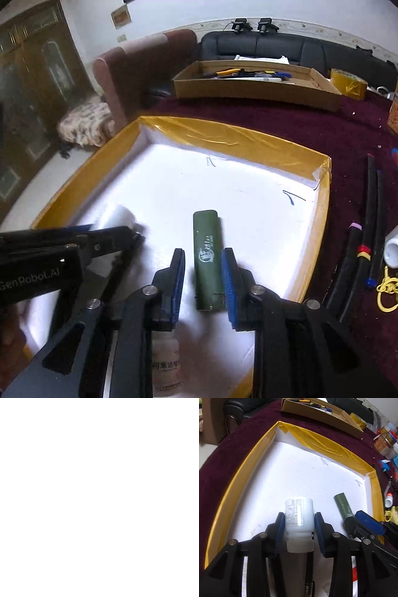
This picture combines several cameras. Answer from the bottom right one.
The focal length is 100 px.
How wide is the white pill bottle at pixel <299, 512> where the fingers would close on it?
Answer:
about 0.030m
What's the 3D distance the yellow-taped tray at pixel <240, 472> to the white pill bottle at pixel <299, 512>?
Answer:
about 0.074m
